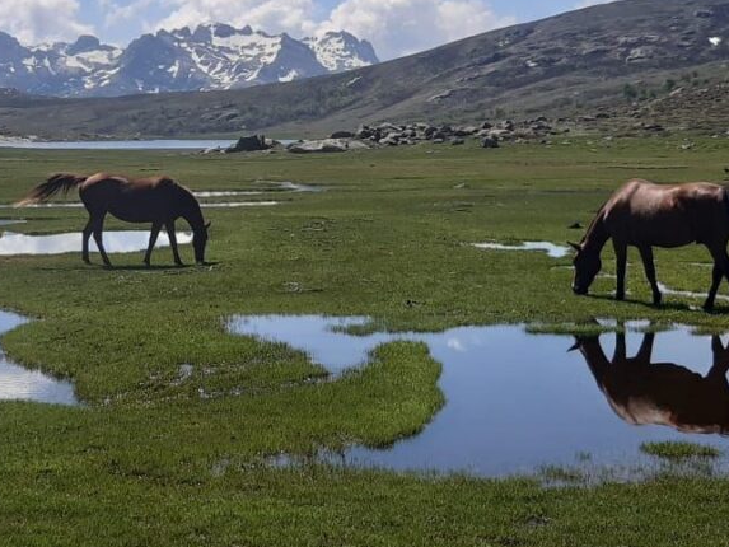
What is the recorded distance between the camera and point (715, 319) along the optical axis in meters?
27.0

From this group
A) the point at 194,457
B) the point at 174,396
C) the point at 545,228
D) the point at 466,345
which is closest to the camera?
the point at 194,457

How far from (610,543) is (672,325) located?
608 inches

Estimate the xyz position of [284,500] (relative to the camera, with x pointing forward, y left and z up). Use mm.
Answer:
(13768, 1291, -3590)

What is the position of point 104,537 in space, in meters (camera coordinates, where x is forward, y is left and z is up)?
(12.23, 3.73, -3.79)

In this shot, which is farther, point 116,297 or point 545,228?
point 545,228

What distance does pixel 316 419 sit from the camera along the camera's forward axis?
18029 mm

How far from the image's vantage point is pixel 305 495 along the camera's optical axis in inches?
553

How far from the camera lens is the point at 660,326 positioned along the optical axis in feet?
86.8

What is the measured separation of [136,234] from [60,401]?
108ft

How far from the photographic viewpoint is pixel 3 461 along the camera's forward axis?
50.0 feet

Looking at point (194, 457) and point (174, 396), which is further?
point (174, 396)

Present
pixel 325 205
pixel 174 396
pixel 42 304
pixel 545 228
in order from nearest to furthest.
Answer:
pixel 174 396 < pixel 42 304 < pixel 545 228 < pixel 325 205

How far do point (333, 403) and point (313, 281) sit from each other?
1484 centimetres

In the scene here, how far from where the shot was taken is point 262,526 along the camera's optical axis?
499 inches

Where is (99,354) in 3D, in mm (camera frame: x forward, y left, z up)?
(23091, 7235, -2218)

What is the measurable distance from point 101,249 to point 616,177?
5520cm

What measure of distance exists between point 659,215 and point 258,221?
28.4 metres

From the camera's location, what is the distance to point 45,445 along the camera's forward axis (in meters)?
16.1

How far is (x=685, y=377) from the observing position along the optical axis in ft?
70.8

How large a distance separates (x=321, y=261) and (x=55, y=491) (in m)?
24.7

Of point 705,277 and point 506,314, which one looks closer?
point 506,314

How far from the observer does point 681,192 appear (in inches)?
1123
